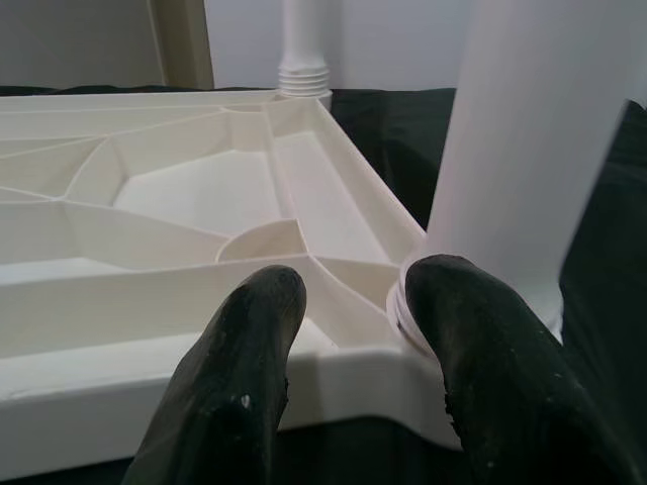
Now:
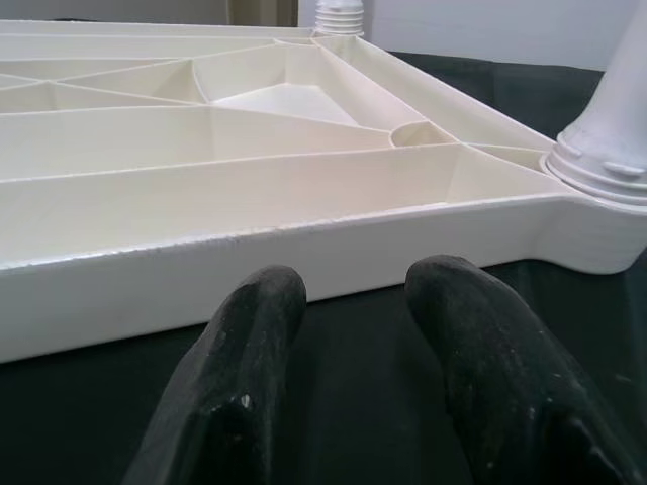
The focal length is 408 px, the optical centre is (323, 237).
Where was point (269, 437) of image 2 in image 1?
on the gripper
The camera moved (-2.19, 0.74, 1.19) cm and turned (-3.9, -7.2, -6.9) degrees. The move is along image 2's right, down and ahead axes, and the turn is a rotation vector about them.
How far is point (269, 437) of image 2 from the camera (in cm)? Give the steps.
Same point in image 1: it moves with the camera, so can't triangulate
Depth by eye ≈ 6.1 cm
